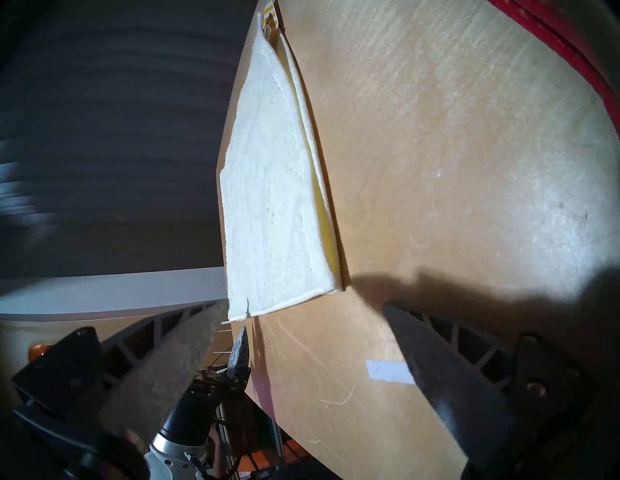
Relative to the camera, the spot at (461, 189) sits at a depth of 0.083 m.
Of the spot at (478, 235) and the spot at (353, 415), nearest the camera position is the spot at (478, 235).
The spot at (138, 236) sits 1.847 m from the camera.
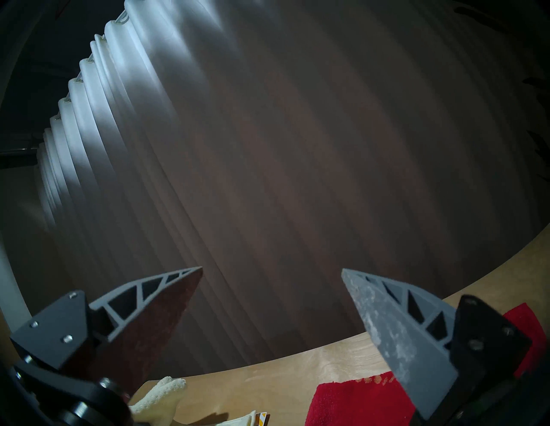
Relative to the camera, the spot at (281, 318) sits at a depth of 1.006 m.
Of the spot at (303, 51) and the spot at (179, 176), nearest the camera position is the spot at (303, 51).
The spot at (204, 26) sits 0.907 m from the camera.
